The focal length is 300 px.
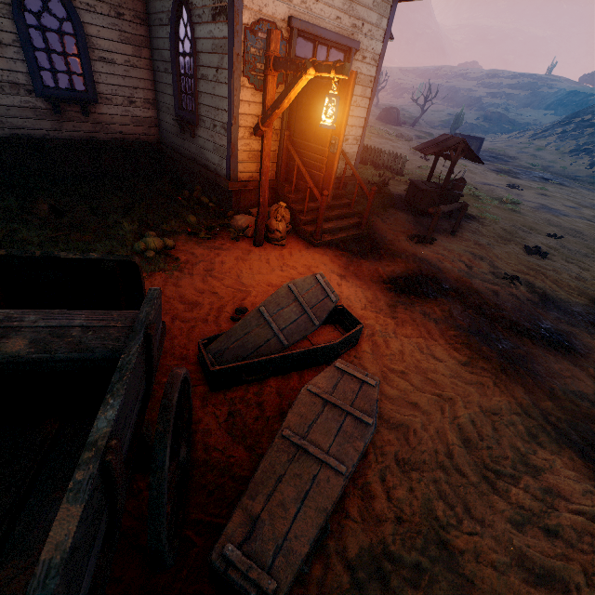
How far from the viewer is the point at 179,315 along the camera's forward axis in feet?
13.2

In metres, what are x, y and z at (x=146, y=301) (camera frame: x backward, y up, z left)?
(-1.62, -0.02, 0.82)

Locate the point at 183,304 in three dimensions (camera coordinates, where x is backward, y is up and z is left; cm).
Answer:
(-425, -10, 163)

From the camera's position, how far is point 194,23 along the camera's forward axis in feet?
18.7

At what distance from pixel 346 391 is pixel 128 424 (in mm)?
2028

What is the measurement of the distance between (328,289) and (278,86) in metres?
4.46

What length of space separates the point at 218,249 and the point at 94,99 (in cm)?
529

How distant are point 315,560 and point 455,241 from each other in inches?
322

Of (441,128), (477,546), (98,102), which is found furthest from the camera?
(441,128)

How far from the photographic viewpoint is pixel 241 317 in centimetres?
420

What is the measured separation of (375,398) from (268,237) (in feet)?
14.0

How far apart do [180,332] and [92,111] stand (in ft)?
23.3

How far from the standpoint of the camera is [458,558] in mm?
2146

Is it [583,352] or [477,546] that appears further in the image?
[583,352]

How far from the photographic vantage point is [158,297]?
171 centimetres

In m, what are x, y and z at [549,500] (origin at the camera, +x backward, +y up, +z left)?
(-2.61, -1.78, -2.21)

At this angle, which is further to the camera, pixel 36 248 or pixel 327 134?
pixel 327 134

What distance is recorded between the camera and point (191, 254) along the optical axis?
5.48 meters

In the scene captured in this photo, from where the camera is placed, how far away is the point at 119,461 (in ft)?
3.45

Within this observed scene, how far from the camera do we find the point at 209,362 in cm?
298

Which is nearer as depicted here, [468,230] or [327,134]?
[327,134]

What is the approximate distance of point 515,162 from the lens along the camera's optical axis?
2938 centimetres

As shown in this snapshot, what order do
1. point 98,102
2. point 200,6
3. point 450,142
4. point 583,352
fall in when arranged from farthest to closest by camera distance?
point 450,142
point 98,102
point 200,6
point 583,352
